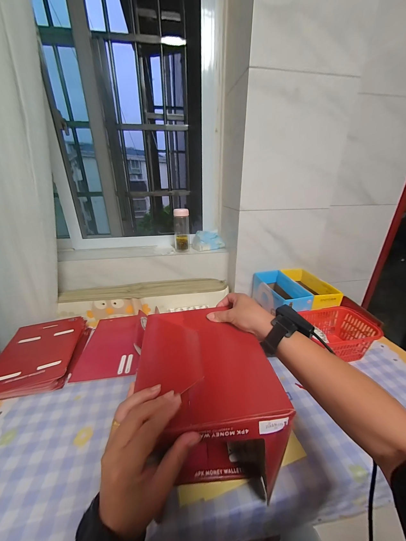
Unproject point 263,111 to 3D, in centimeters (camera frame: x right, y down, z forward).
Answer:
(18.5, -49.1, 60.9)

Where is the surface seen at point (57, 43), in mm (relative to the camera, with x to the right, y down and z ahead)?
(-623, -974, 845)

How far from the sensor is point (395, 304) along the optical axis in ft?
4.769

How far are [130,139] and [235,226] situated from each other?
2.463 ft

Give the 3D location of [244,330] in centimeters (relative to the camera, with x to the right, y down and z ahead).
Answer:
(7.5, 11.1, 36.1)

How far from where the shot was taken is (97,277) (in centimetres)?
81.4

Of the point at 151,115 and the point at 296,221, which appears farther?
the point at 151,115

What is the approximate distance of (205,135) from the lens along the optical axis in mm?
810

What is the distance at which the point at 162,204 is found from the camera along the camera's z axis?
118.2 cm

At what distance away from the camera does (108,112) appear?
0.948 metres

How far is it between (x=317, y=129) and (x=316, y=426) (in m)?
0.846

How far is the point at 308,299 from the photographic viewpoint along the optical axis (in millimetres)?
653

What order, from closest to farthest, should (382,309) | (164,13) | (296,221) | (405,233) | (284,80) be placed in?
(284,80) < (296,221) < (164,13) < (405,233) < (382,309)

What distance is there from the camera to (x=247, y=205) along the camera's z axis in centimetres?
71.6

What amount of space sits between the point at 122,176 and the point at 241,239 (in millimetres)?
774

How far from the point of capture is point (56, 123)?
73.5cm

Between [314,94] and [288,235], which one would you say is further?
[288,235]

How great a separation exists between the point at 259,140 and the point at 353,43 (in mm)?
387

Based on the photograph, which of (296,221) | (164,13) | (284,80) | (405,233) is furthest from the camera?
(405,233)

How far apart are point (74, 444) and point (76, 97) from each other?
1.349 meters

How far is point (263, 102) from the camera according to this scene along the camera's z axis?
598mm

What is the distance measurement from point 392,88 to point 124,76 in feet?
3.669

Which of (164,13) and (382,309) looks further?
(382,309)
